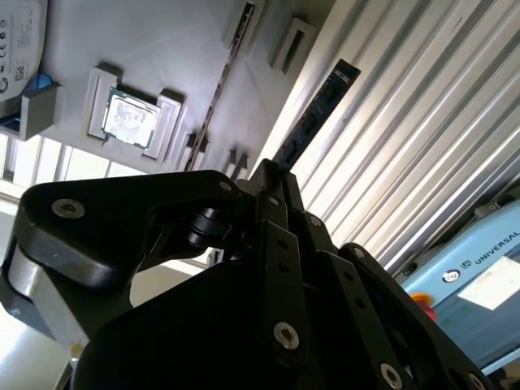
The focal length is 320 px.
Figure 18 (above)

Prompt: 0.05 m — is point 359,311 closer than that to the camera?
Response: no

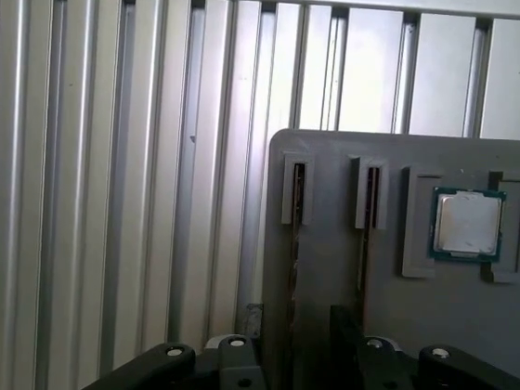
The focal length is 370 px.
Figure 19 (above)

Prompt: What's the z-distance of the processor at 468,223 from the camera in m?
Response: 0.182 m

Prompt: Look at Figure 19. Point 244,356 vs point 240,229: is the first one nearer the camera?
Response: yes

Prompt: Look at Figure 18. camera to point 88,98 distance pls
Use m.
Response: 0.232 m

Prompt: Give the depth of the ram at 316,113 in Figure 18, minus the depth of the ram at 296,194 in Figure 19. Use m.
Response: -0.055 m

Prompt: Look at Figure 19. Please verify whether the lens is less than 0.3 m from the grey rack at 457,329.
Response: yes

